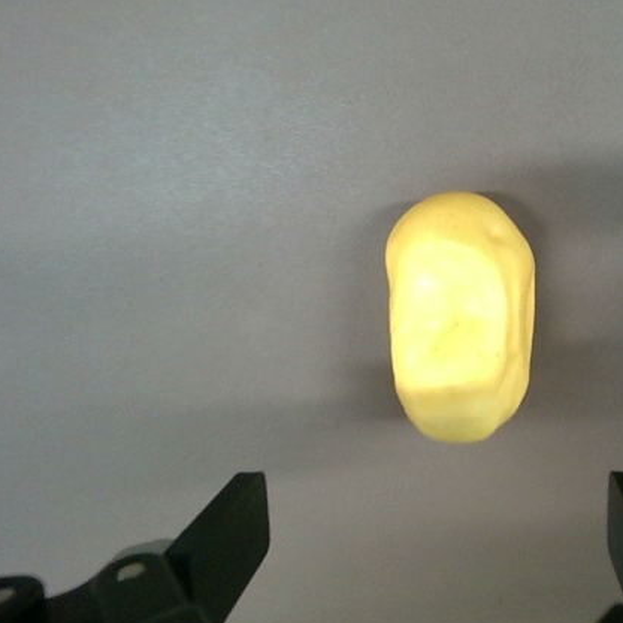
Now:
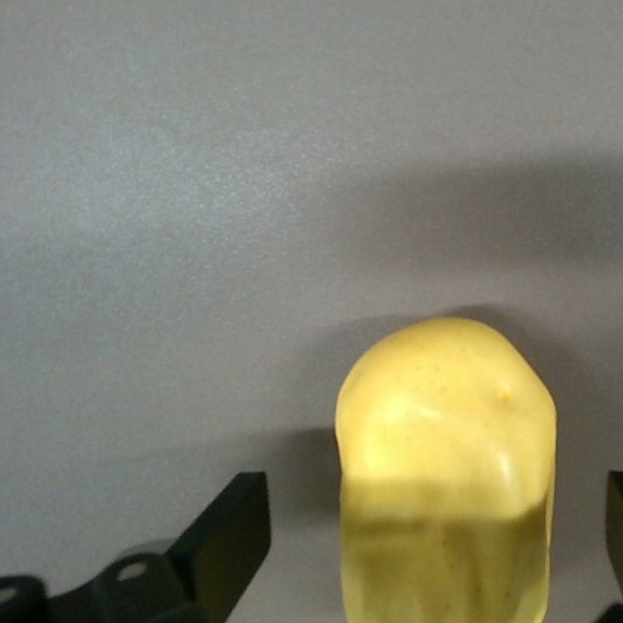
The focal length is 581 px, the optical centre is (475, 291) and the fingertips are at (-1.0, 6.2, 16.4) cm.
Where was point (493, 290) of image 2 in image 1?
[494, 180]
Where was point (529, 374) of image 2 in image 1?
[514, 227]
